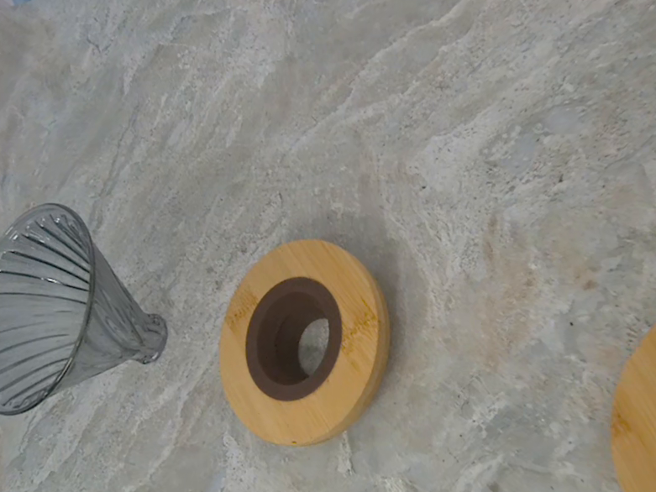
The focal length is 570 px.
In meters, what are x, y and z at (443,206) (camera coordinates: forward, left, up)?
(0.292, -0.060, 0.017)

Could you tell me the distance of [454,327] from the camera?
269 millimetres

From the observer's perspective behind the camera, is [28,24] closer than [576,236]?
No

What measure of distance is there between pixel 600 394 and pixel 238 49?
32.1cm

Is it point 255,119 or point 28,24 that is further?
point 28,24

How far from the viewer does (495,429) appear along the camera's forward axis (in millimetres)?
242

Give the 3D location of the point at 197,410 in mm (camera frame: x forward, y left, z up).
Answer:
(346, 79, -96)

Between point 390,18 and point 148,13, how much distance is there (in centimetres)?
23.6

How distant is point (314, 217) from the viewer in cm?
33.9

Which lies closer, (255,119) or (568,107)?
(568,107)

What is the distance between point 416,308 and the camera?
0.932ft

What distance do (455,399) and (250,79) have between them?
250 millimetres

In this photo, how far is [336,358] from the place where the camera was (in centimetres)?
27.0

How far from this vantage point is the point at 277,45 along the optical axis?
1.310ft

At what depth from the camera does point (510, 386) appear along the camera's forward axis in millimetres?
244

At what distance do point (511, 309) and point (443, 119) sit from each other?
0.11 meters

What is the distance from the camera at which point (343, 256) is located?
285 millimetres

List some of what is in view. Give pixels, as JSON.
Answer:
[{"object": "glass dripper", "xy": [52, 309]}]
